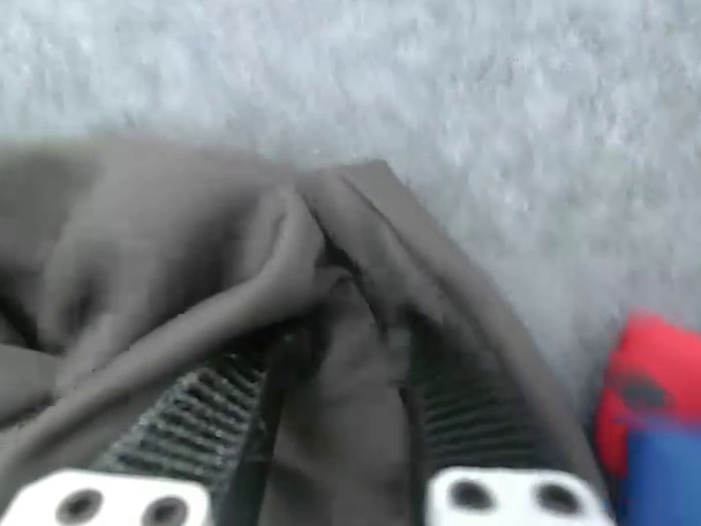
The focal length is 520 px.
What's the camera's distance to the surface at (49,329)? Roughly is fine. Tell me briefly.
From the viewpoint of this photo, the surface at (49,329) is 0.12 meters away.
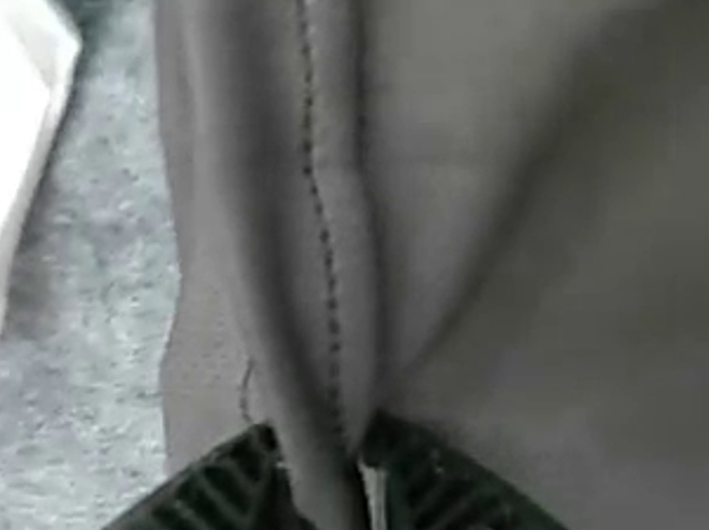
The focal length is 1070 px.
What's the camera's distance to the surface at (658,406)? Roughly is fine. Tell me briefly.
From the viewpoint of this photo, the surface at (658,406) is 0.15 meters away.
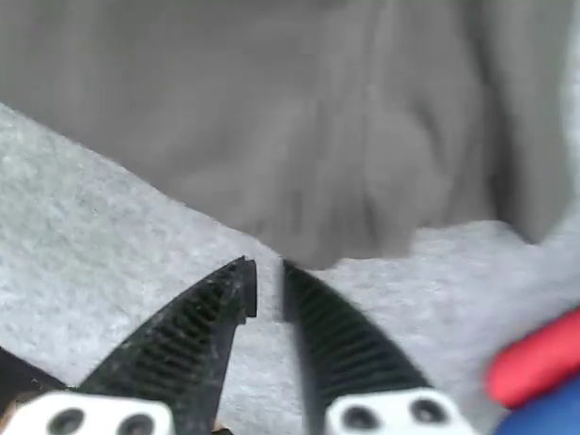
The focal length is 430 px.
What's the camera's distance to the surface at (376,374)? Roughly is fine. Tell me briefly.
From the viewpoint of this photo, the surface at (376,374) is 0.09 meters away.
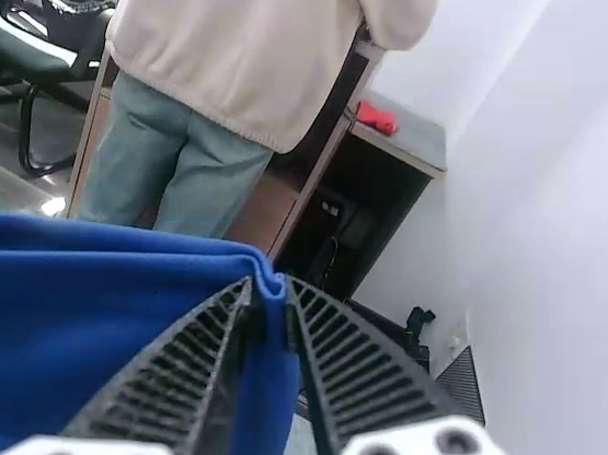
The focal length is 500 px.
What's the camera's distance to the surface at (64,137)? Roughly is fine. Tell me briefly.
From the viewpoint of this photo, the surface at (64,137) is 1.97 meters away.
